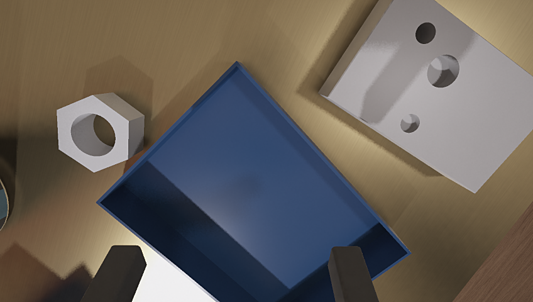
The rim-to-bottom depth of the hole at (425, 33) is 1.3 centimetres.
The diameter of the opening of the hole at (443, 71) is 1.6 centimetres.
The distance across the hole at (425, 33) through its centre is 1.0 centimetres.
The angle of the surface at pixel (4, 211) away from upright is 0 degrees.
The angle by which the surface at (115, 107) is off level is 89 degrees.
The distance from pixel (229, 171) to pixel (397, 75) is 11.1 centimetres.
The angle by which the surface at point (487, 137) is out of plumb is 90 degrees.
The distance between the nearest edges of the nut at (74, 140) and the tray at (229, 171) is 0.5 centimetres.
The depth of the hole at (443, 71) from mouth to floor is 0.8 centimetres.
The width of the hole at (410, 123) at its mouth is 1.0 centimetres.
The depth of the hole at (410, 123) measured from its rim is 0.4 centimetres.
